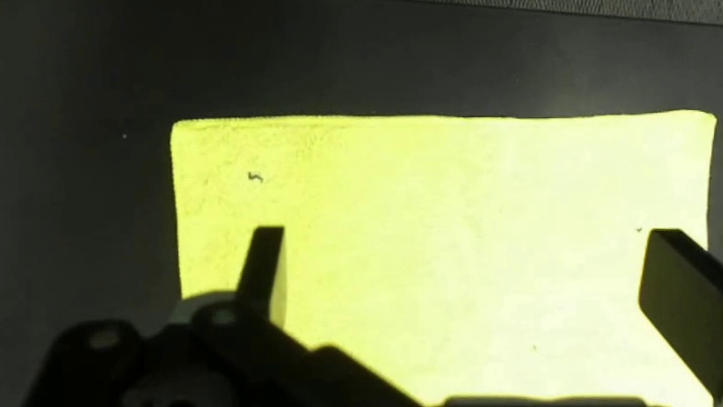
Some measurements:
Which is nearer to the camera, would you say: the spot at (653, 298) or the spot at (134, 104)? Tell me briefly.
the spot at (653, 298)
Depth estimate for the spot at (69, 44), please. Tell me briefly.
The depth is 35.1 cm.
Check which of the spot at (474, 118) and the spot at (54, 35) is farther from the camera. Tell me briefly.
The spot at (474, 118) is the more distant one.
camera to the spot at (683, 372) distance pls
Tell me briefly.
It's 49.2 cm away.
